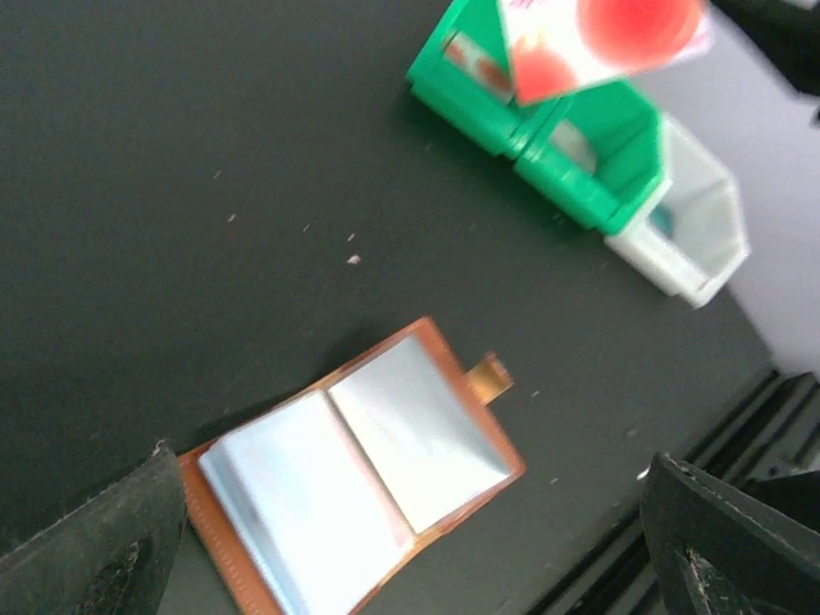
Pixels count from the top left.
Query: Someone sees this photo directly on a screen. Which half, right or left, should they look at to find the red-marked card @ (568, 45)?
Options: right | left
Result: right
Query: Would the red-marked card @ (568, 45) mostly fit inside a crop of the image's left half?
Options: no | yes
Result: no
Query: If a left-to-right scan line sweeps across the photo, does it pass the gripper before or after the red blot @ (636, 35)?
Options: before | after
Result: before
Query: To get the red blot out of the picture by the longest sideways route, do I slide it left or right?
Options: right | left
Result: left
